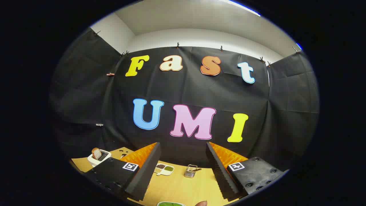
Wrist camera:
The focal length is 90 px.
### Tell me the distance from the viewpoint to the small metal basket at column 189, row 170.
Approx. 53.1 cm

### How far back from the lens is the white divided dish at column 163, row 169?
Approx. 55.2 cm

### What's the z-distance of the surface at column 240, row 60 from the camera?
Approx. 73.7 cm

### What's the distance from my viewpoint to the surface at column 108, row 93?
Approx. 84.2 cm

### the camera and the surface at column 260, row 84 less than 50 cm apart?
No

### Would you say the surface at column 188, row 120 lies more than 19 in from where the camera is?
Yes

